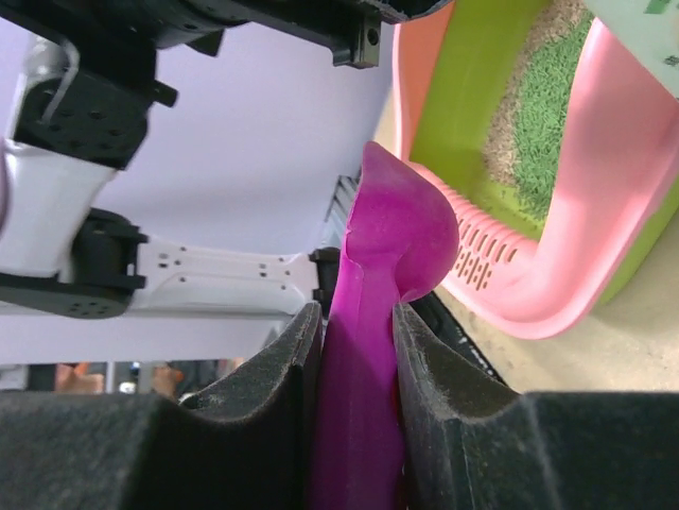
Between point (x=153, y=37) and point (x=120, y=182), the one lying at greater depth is point (x=120, y=182).
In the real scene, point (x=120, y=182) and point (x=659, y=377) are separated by 74.6cm, point to point.
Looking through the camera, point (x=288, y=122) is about 77.2cm away.
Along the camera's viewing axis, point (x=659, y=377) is 32.3cm out.
